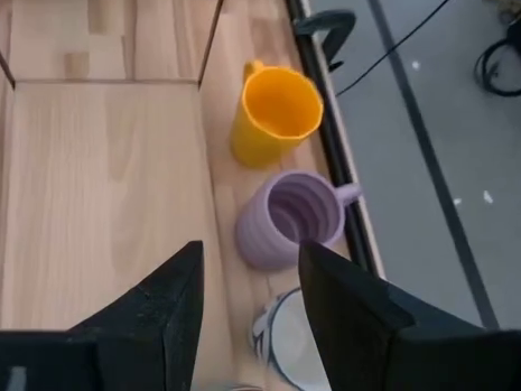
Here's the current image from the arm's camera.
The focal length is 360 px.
> Starting at the orange mug @ 280,111 in the picture, would you move down or up to reach the lavender mug @ 292,212?
Down
> Does the orange mug @ 280,111 measure over 0.21 m across?
Nope
> I need the image direction: is the white blue-patterned mug @ 272,340 up or down from the lavender mug @ 292,212 in this shot?
Down
